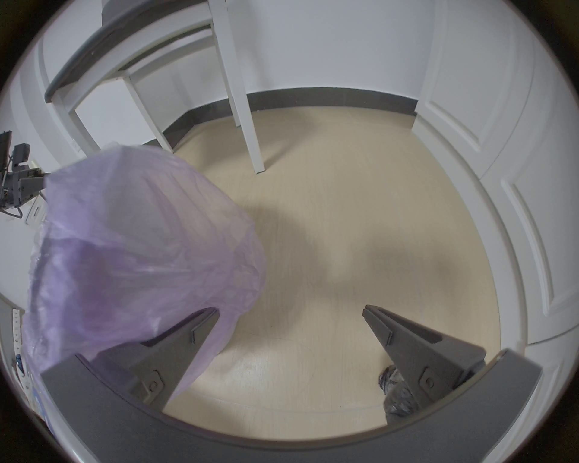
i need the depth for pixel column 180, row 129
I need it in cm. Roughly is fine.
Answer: approx. 59 centimetres
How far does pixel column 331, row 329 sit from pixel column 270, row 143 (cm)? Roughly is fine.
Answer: approx. 52 centimetres
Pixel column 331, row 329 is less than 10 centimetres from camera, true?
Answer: no
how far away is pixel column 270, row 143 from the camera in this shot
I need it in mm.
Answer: approx. 466 millimetres
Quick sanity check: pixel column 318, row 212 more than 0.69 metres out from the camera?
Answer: no
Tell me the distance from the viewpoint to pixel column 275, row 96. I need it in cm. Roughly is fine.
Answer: approx. 58 centimetres
